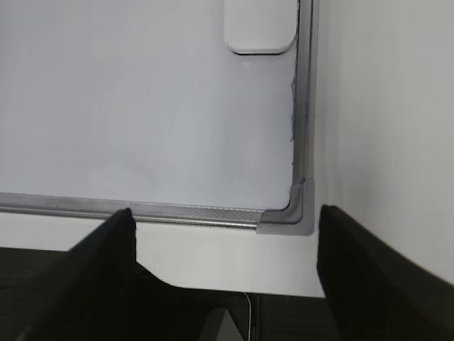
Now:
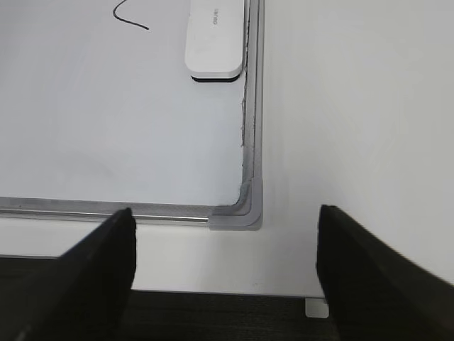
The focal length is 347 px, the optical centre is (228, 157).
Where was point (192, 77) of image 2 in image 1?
[233, 52]
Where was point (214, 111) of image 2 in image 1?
[259, 95]
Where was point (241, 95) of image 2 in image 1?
[291, 74]
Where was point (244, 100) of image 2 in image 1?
[294, 81]
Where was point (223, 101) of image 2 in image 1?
[269, 81]
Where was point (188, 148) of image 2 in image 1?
[230, 141]
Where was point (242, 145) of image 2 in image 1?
[293, 139]
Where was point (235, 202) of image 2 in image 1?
[284, 206]
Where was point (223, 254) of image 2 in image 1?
[271, 258]
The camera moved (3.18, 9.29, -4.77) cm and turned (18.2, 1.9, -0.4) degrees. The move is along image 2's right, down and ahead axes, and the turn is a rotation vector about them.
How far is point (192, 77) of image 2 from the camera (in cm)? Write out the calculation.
Match in image 1: (233, 52)
Lens distortion: small
Without the rotation = (233, 52) rotated by (-18.2, -1.9, 0.4) degrees = (222, 165)
Parallax in y = 165 − 77 = 88 px
Pixels from centre = 165 − 157 = 8 px
Depth = (focal length × move down − pixels from centre × move ahead) ÷ parallax = (347 × 9.29 − 8 × (-4.77)) ÷ 88 = (3223.63 − (-38.16)) ÷ 88 = 3261.79 ÷ 88 = 37.1 cm
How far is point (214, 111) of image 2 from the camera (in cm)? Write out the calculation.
Match in image 1: (259, 95)
Lens distortion: small
Without the rotation = (259, 95) rotated by (-18.2, -1.9, 0.4) degrees = (247, 206)
Parallax in y = 206 − 111 = 95 px
Pixels from centre = 206 − 157 = 49 px
Depth = (focal length × move down − pixels from centre × move ahead) ÷ parallax = (347 × 9.29 − 49 × (-4.77)) ÷ 95 = (3223.63 − (-233.73)) ÷ 95 = 3457.36 ÷ 95 = 36.4 cm
